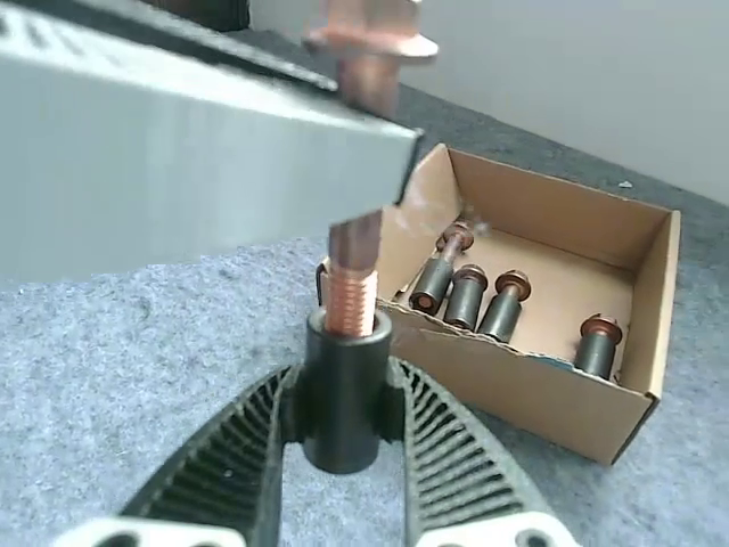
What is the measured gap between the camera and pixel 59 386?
0.24m

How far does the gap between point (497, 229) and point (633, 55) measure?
0.19 m

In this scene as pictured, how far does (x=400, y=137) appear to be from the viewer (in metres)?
0.08

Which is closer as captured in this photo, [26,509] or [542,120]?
[26,509]

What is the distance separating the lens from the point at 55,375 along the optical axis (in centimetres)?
24.9

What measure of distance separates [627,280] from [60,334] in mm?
327

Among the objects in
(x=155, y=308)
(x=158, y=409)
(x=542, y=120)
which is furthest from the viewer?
(x=542, y=120)

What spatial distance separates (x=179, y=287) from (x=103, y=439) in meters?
0.10

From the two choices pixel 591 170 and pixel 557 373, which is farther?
pixel 591 170

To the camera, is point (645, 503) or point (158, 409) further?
point (158, 409)

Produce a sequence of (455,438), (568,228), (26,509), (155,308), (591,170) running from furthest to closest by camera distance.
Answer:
1. (591,170)
2. (568,228)
3. (155,308)
4. (26,509)
5. (455,438)

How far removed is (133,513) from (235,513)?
0.046ft

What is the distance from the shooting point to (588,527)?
205 millimetres

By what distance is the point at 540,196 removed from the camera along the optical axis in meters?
0.33

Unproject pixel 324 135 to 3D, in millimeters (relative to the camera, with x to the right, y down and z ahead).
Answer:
(-7, -19, 69)

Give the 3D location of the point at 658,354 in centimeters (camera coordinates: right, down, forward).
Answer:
(11.5, 3.3, 21.0)

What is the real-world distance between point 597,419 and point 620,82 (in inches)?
12.46

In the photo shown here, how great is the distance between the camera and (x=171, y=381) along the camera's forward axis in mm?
250

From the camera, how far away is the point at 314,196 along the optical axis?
0.07m

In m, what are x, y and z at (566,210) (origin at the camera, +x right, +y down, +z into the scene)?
(0.120, -0.040, 0.326)

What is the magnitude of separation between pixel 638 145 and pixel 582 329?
234 mm

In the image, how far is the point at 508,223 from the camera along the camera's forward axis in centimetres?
35.1

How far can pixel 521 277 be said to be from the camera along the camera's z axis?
290 millimetres
